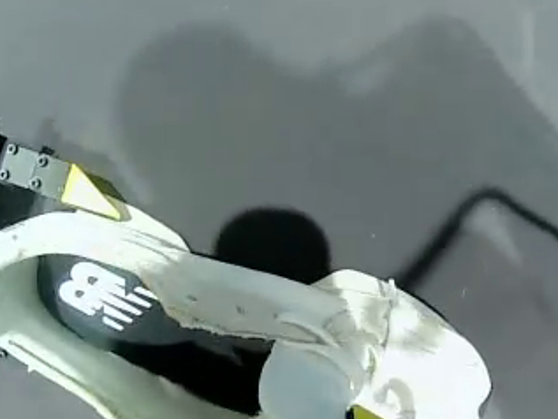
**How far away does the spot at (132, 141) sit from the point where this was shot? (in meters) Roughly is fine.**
0.23 m

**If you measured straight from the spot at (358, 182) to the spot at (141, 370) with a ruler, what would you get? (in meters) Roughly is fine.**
0.17 m

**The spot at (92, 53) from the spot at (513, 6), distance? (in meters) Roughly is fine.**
0.33 m

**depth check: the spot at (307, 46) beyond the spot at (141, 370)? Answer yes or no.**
Yes

